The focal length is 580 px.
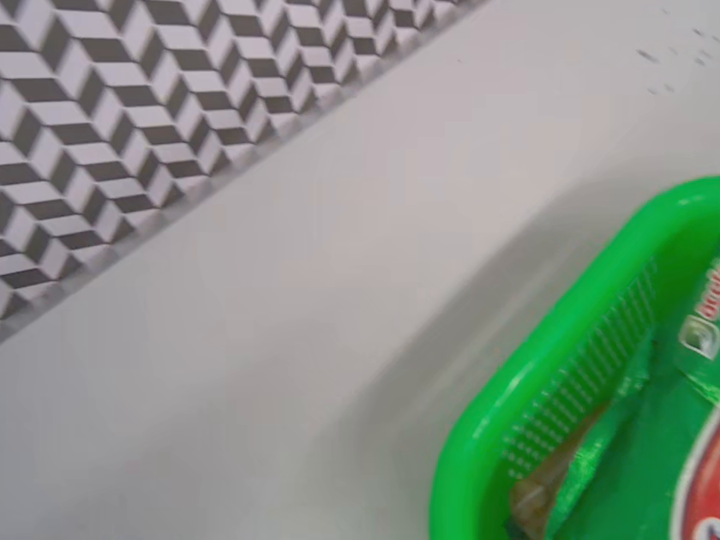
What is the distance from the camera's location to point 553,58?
1.649 ft

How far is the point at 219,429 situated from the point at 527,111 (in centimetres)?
33.7

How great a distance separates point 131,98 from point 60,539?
0.962 ft

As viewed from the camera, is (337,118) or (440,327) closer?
(440,327)

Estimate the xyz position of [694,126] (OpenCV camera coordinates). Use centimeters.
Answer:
(26.3, -10.7, 44.1)

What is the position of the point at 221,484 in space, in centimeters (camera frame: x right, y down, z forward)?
(-8.8, 12.7, 38.3)

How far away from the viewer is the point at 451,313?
0.40 meters

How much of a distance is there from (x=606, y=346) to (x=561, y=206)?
14.6cm

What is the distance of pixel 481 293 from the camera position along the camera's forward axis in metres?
0.41

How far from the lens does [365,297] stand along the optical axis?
16.68 inches

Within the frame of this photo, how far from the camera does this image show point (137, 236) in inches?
20.36

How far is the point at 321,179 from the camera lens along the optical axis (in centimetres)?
48.4

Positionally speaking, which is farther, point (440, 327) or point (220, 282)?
point (220, 282)

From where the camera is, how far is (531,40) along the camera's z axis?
51.9 cm

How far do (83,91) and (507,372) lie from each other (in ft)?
1.15

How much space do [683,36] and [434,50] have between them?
0.714 feet

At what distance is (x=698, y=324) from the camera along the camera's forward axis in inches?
9.94

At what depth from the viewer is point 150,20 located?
415mm

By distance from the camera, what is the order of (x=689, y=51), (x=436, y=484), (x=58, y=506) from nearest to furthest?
1. (x=436, y=484)
2. (x=58, y=506)
3. (x=689, y=51)

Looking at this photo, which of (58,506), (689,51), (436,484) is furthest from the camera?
(689,51)

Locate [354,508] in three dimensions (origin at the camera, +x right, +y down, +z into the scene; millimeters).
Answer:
(-3, 132, 358)

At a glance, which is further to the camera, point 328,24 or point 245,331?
point 328,24

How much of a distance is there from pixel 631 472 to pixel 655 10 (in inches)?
17.30
